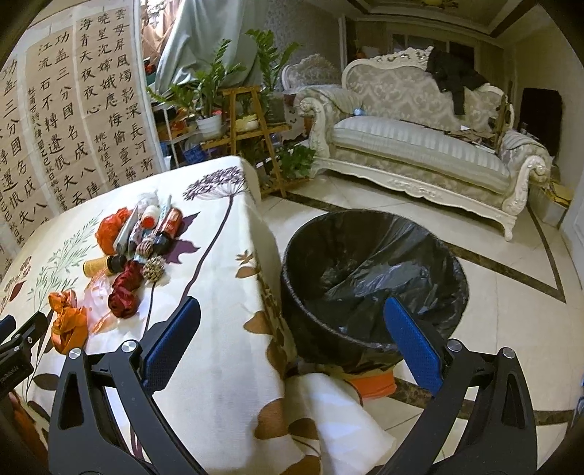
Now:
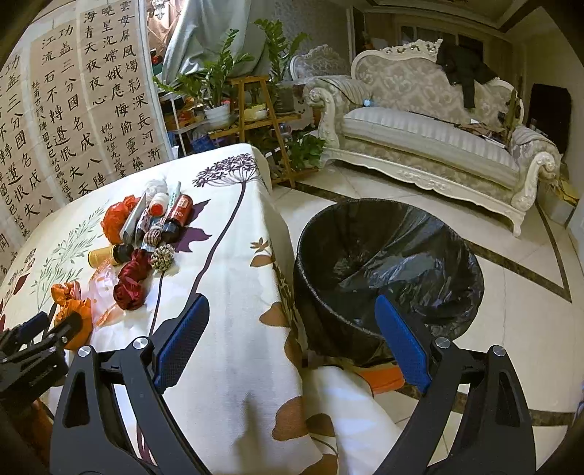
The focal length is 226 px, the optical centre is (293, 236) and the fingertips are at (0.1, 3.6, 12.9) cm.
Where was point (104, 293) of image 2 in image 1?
[99, 302]
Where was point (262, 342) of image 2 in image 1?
[245, 347]
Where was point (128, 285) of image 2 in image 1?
[121, 294]
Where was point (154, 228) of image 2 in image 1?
[146, 240]
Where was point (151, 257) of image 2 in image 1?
[143, 268]
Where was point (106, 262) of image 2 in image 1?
[100, 272]
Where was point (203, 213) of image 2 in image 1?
[192, 225]
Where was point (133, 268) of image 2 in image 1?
[126, 278]
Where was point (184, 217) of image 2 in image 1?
[175, 230]
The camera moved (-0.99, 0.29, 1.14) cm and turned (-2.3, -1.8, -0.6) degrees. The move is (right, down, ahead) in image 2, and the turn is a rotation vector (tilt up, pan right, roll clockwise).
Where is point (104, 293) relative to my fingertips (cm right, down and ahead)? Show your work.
In image 1: (99, 302)
Lens distortion: too large to triangulate
Estimated depth ≈ 16.0 cm
Right of the camera ≈ -18.7 cm
Down from the camera ≈ 5.8 cm
From the fingertips = (right, down, depth) - fingertips = (-18.7, 5.8, 16.0) - (0.1, 3.6, 12.9) = (-18.8, 2.2, 3.1) cm
Is that point where the fingertips would close? no
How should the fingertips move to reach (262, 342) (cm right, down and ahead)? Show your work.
In image 1: (245, 347)
Lens distortion: too large to triangulate
Estimated depth ≈ 14.2 cm
Right of the camera ≈ -2.1 cm
Down from the camera ≈ 7.3 cm
From the fingertips = (right, down, depth) - fingertips = (-2.1, 7.3, 14.2) - (0.1, 3.6, 12.9) = (-2.2, 3.7, 1.3) cm
Is that point where the fingertips would close? no
